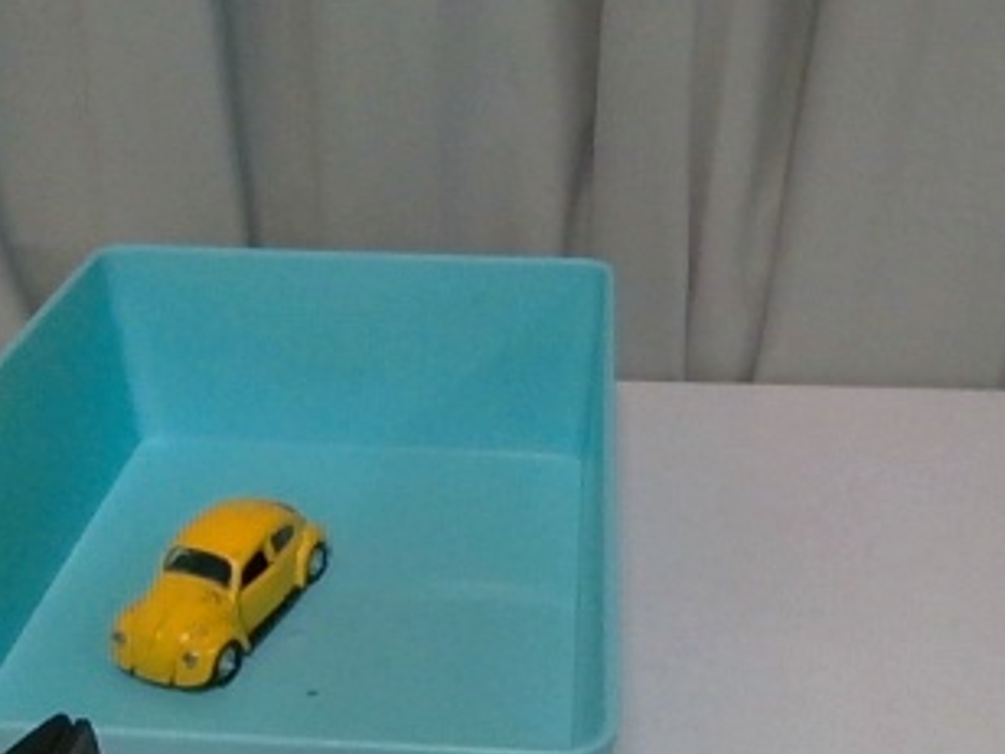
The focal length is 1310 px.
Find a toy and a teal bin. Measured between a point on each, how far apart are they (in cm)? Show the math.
Toy: at (246, 556), depth ≈ 47.7 cm
Teal bin: at (44, 517), depth ≈ 52.1 cm
Offset in the image plane ≈ 9.0 cm
Depth offset = 52.1 − 47.7 = 4.4 cm
Distance = √(offset in the image plane² + depth offset²) = √(9.0² + 4.4²) = 10.0 cm
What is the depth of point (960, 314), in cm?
64.7
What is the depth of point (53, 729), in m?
0.094
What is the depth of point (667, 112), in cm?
59.3
